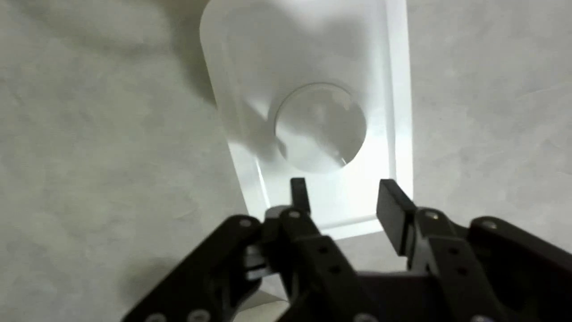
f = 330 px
From the surface at (140, 159), how far is the surface at (473, 197) in inches?
Answer: About 15.7 in.
Please tell me the depth of the surface at (491, 45) as seen from the camera. In inches, please.
Answer: About 13.1 in.
What depth would a depth sensor at the camera report for the surface at (241, 201) in inches?
Answer: About 15.5 in.
Give the depth of the surface at (473, 197) relative to the camera. In inches, please.
Answer: About 16.0 in.
Camera-to-surface at (124, 102) range in inches?
Answer: About 13.3 in.
Find the depth of the surface at (140, 159). In inches, please.
Answer: About 14.4 in.
I'd like to know the distance between the surface at (241, 201) and the surface at (58, 110). In inches, please.
Answer: About 8.4 in.
How far is the surface at (187, 157) from the surface at (491, 45) in inches?
Answer: About 13.4 in.
